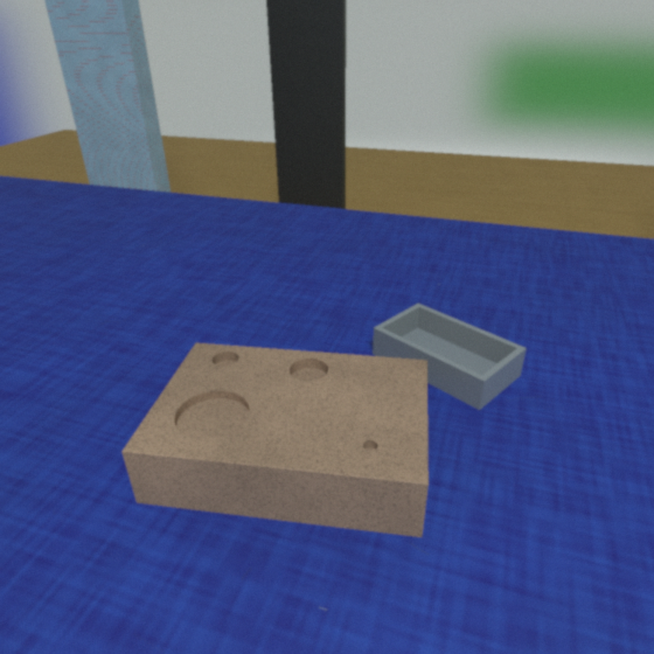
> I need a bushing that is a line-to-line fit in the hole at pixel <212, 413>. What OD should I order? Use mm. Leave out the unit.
34
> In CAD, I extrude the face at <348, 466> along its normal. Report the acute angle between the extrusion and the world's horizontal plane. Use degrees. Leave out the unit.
90
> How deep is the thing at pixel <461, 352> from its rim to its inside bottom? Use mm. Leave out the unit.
16
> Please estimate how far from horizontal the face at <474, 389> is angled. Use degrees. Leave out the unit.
90
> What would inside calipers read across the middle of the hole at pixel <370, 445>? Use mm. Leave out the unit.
6
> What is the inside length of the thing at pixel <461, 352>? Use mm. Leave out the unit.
72
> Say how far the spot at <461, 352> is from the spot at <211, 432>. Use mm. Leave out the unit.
172
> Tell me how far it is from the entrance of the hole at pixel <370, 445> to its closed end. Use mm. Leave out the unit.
4
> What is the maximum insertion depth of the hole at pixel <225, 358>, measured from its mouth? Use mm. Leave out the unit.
6
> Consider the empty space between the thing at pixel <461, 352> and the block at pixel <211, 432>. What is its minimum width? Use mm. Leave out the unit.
20
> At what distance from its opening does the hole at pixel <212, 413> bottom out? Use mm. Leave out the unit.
5
